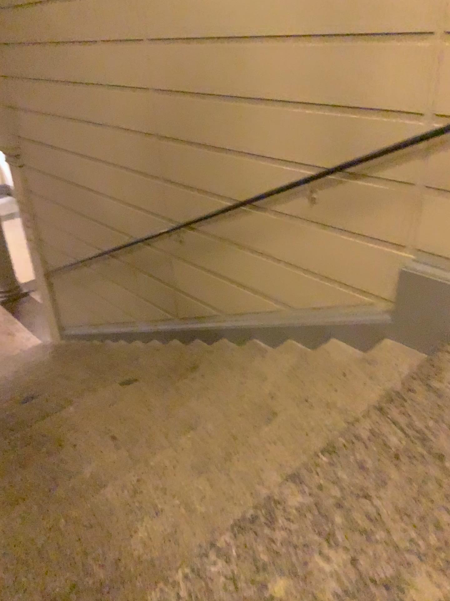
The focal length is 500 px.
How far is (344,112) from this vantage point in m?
2.37

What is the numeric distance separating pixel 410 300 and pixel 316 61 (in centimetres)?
123

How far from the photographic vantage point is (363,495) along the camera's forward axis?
5.17ft

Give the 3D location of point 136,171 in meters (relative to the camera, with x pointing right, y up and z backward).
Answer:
(-0.69, 0.95, -3.91)

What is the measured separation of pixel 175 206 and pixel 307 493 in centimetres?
253

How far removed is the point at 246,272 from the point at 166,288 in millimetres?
1078

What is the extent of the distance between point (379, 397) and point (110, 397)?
1880mm

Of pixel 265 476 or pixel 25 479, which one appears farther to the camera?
pixel 25 479

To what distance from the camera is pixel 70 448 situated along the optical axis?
267 centimetres

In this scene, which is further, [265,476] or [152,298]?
[152,298]

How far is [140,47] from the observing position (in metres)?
3.34

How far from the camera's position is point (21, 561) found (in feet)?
5.76

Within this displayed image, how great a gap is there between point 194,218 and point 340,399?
72.5 inches

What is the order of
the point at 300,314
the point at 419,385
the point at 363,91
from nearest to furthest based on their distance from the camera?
the point at 419,385 < the point at 363,91 < the point at 300,314

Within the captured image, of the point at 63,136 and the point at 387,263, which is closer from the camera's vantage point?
the point at 387,263

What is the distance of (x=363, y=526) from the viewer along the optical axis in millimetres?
1478

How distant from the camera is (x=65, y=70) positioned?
4.13 meters

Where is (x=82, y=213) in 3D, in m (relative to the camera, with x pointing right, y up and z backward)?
(-1.38, 0.78, -4.86)

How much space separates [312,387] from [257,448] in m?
0.56

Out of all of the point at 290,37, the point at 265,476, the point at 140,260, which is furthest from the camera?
the point at 140,260

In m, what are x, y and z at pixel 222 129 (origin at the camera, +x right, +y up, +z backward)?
(-0.01, 1.00, -3.04)

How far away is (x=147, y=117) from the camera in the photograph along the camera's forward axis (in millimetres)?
3547

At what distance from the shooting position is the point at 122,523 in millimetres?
1797
